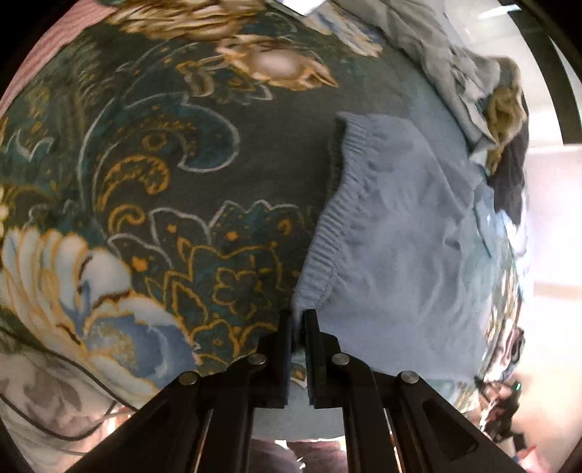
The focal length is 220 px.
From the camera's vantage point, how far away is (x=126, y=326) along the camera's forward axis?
118mm

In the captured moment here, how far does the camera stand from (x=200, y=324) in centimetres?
14.5

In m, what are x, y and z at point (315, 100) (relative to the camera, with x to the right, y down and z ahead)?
(0.021, -0.158, 0.187)

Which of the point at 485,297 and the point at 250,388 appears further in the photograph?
the point at 485,297

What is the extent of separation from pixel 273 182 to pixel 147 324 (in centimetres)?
14.3

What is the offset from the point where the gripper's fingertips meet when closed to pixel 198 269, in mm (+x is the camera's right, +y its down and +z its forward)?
(-67, -25, 14)

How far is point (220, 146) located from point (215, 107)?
3.9cm

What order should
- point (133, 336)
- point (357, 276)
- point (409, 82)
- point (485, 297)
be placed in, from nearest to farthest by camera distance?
point (133, 336)
point (357, 276)
point (409, 82)
point (485, 297)

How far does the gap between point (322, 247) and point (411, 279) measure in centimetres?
16.2

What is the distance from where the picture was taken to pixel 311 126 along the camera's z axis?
0.186 meters

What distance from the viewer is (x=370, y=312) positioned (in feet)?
0.704

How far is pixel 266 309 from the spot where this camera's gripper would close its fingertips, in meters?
0.042

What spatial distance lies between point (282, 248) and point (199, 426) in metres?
0.137

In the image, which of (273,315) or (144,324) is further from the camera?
(273,315)

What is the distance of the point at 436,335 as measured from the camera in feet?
0.936

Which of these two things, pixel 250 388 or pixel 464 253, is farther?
pixel 464 253

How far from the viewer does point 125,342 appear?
117mm

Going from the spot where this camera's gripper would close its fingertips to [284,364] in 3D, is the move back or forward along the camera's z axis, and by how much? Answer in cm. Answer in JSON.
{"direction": "back", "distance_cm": 5.3}

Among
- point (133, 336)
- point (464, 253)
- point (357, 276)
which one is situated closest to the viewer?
point (133, 336)

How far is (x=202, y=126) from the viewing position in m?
0.142

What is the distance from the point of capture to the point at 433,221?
271mm

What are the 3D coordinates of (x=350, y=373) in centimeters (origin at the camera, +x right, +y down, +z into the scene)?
(1.9, 4.1, 6.8)

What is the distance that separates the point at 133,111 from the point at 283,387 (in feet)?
0.672

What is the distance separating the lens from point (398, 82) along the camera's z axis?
0.821ft

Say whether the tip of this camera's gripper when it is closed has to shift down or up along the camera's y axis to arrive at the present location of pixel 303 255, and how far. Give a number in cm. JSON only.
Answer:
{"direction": "up", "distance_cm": 3.4}

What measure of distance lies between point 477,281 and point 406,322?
0.992 ft

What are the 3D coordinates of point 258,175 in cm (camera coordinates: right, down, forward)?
(-2.9, -6.2, 16.4)
